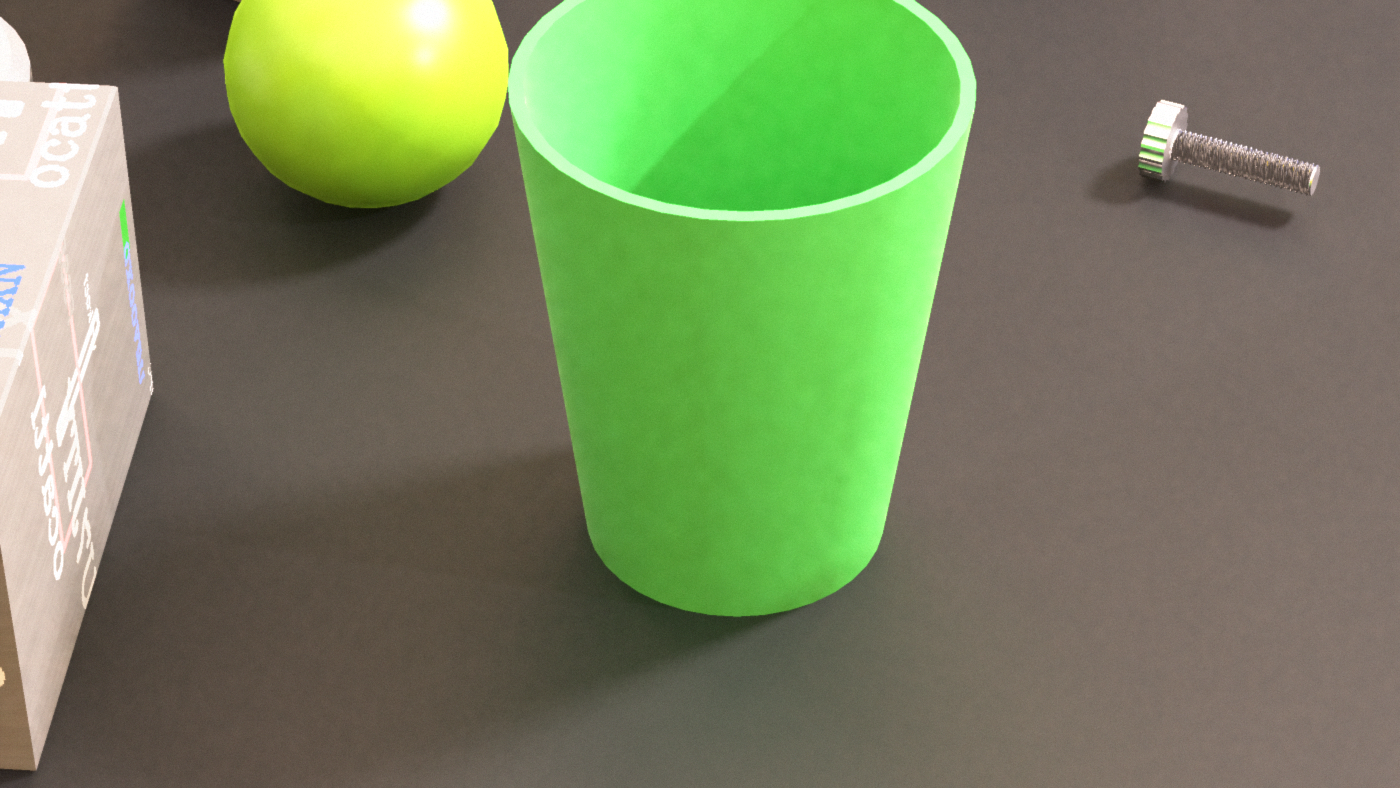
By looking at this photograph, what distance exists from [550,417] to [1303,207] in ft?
0.65

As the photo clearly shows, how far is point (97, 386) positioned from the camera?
0.74 meters

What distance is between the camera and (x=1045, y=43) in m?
0.91

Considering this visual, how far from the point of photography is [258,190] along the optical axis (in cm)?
86.1

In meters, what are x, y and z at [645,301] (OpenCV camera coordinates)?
(-0.010, -0.018, 0.683)

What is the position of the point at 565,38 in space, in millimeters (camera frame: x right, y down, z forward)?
(-27, -72, 718)

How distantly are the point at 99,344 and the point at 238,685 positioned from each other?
79mm

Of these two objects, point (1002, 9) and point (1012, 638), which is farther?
point (1002, 9)

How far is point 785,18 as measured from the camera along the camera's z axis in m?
0.74

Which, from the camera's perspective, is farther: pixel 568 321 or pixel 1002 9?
pixel 1002 9

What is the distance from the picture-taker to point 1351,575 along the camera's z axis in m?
0.76

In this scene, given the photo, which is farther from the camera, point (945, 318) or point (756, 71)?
point (945, 318)

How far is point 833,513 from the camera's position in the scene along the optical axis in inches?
28.73

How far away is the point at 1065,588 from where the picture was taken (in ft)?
2.46

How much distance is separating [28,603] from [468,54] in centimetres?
19.4

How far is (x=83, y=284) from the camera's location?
0.73m

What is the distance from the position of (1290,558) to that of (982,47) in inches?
8.00
